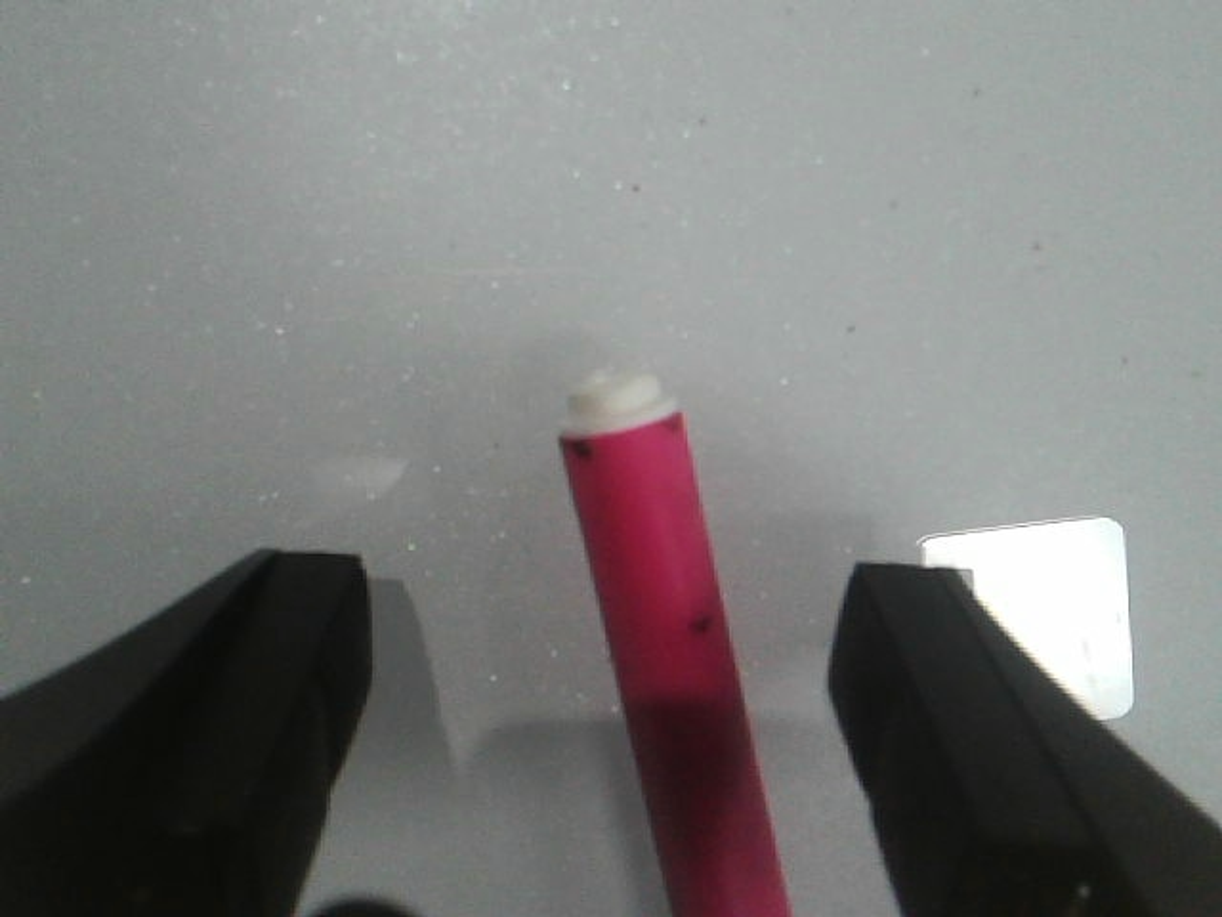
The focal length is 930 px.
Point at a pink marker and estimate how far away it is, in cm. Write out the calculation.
Location: (663, 640)
Opposite edges: (616, 671), (731, 645)
Apparent span = √((731 - 616)² + (671 - 645)²) = 118 px
Real span ≈ 1.5 cm
Distance = focal length · real span / apparent span = 930 · 1.5 / 118 = 11.8 cm
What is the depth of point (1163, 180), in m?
0.12
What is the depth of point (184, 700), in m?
0.08
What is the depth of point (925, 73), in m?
0.12
